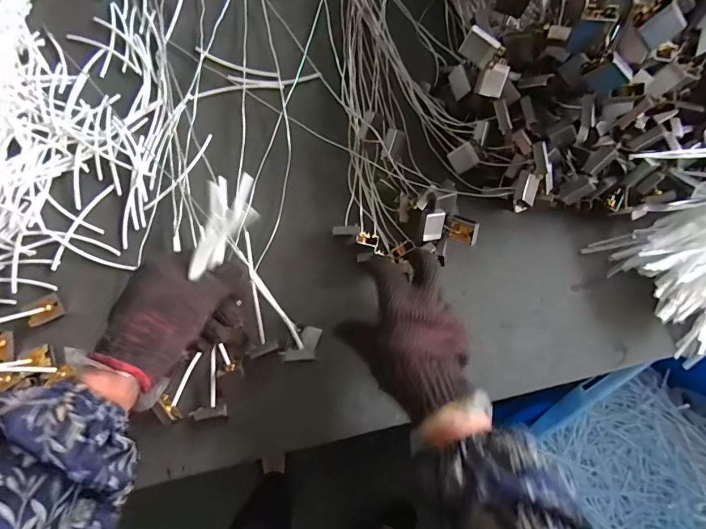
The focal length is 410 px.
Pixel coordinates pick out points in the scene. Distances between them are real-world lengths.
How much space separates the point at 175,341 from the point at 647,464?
2.639ft

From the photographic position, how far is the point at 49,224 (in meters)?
0.498

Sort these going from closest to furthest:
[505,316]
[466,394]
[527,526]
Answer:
1. [527,526]
2. [466,394]
3. [505,316]

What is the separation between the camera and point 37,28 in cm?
58.4

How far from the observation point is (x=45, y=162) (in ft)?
1.706

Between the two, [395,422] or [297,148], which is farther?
[297,148]

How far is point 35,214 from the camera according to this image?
1.651 feet

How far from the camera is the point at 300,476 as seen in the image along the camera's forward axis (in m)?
1.039

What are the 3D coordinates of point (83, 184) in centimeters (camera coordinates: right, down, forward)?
(-33.9, -10.0, 51.2)

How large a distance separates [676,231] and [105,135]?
70.2 cm

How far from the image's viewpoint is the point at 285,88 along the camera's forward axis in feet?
1.792

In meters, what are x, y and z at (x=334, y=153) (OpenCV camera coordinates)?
(-0.024, -0.140, 0.512)

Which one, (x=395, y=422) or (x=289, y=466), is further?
(x=289, y=466)

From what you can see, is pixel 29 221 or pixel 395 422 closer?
pixel 395 422

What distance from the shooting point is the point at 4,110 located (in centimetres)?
52.5

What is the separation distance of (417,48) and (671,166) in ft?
1.125

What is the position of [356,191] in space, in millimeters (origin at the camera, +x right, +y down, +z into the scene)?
(4, -87, 485)

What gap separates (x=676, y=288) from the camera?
43.9cm

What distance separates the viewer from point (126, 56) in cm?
57.5

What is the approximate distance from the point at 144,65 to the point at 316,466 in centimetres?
94.1

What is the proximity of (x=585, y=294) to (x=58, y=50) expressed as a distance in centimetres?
77.3

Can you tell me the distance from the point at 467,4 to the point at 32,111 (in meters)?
0.573

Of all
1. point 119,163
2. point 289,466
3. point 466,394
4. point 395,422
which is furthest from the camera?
point 289,466
